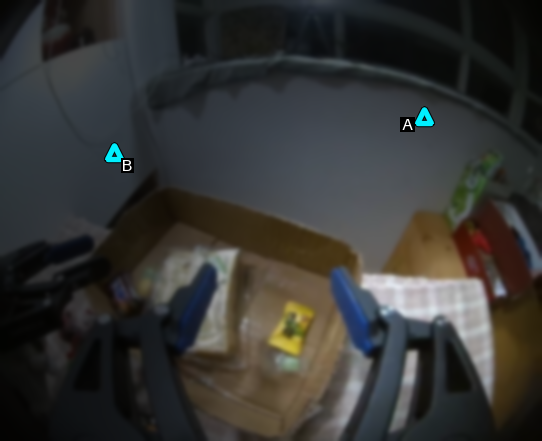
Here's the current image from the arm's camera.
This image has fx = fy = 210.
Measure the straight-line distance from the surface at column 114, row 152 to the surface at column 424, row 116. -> 90.3 cm
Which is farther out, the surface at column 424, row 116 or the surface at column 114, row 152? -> the surface at column 114, row 152
